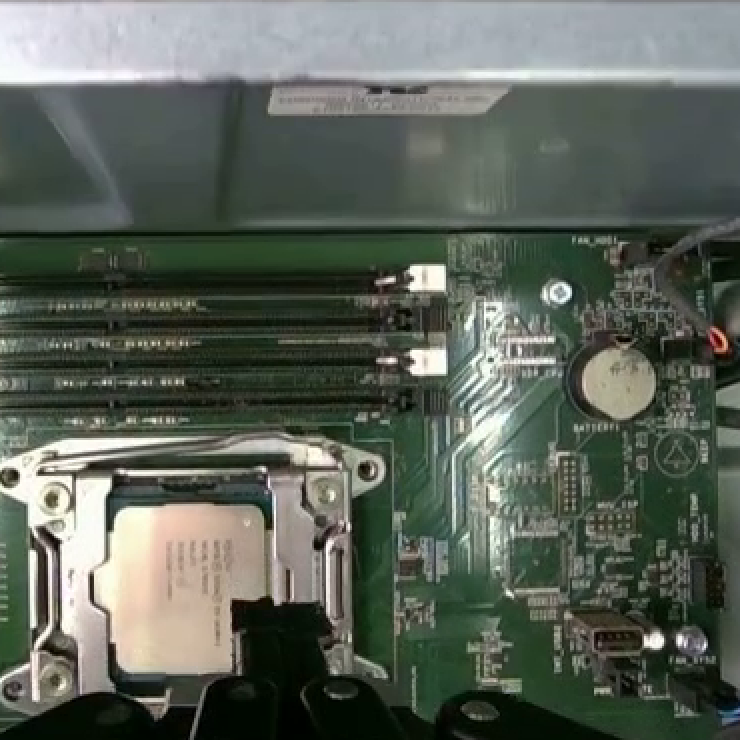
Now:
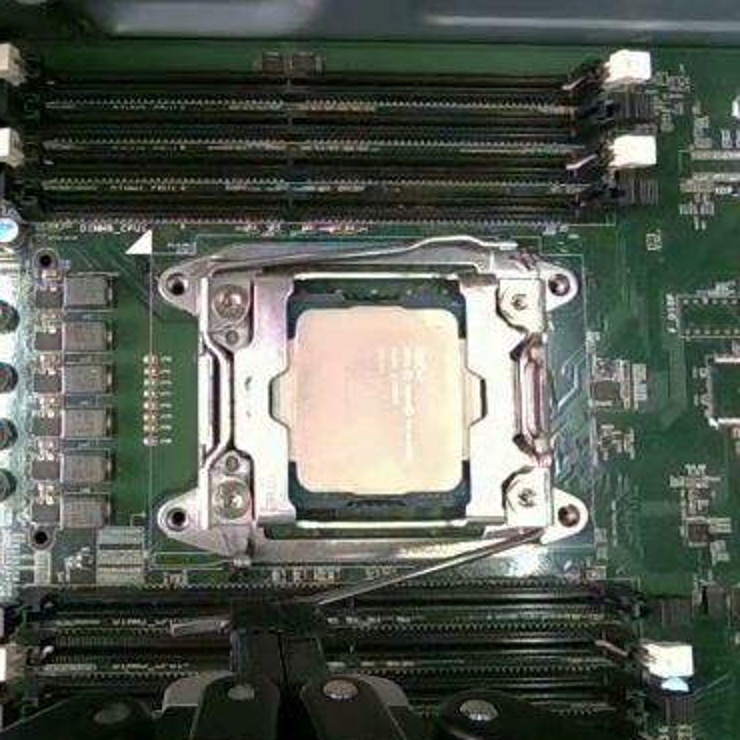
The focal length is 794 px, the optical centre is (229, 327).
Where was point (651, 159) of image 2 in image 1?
[442, 370]
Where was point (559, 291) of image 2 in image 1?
[368, 475]
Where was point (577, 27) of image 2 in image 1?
[393, 223]
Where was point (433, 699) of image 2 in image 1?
out of view
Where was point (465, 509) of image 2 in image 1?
hidden
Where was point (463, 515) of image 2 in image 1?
hidden
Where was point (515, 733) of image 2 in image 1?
on the gripper
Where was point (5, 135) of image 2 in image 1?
out of view
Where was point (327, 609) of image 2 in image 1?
out of view
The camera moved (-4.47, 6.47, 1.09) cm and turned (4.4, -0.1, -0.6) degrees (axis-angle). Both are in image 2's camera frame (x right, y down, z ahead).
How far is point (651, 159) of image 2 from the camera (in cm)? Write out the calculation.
Match in image 1: (442, 370)
Lens distortion: small
Without the rotation = (442, 370) rotated by (-4.4, 0.1, 0.6) degrees = (444, 434)
Disparity in y = 434 - 159 = 275 px
Pixels from centre = 434 - 327 = 107 px
Depth = (focal length * move down - pixels from centre * move ahead) / disparity = (794 * 6.47 - 107 * 1.09) / 275 = (5137.18 - 116.63) / 275 = 5020.55 / 275 = 18.3 cm
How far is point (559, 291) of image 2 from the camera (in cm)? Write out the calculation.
Match in image 1: (368, 475)
Lens distortion: small
Without the rotation = (368, 475) rotated by (-4.4, 0.1, 0.6) degrees = (370, 541)
Disparity in y = 541 - 291 = 250 px
Pixels from centre = 541 - 327 = 214 px
Depth = (focal length * move down - pixels from centre * move ahead) / disparity = (794 * 6.47 - 214 * 1.09) / 250 = (5137.18 - 233.26) / 250 = 4903.92 / 250 = 19.6 cm
